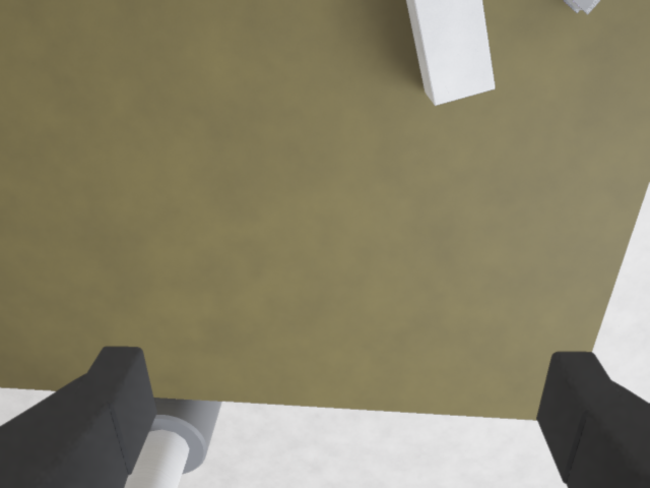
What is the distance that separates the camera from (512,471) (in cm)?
151.2

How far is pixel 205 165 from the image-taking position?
44.0cm

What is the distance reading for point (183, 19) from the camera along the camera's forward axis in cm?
39.1

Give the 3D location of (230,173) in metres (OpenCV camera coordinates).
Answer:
(-0.080, -0.060, 0.443)

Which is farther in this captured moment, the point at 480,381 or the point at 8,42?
the point at 480,381

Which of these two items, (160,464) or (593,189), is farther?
(160,464)

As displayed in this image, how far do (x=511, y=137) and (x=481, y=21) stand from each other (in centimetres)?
11.3

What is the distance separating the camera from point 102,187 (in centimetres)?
45.3

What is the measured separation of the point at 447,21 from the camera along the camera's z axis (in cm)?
33.8

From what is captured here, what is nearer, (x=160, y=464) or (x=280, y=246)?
(x=280, y=246)

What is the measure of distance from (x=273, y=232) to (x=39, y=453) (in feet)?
1.292

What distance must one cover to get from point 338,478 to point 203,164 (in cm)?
135.4

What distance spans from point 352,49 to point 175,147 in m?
0.165

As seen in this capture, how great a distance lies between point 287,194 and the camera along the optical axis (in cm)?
44.9

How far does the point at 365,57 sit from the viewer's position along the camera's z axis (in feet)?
1.305

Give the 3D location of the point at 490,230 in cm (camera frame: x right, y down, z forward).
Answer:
(14.4, -1.2, 45.7)

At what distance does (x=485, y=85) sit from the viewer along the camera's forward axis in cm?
35.4

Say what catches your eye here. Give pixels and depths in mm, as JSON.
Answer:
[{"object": "box", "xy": [451, 48], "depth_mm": 345}]
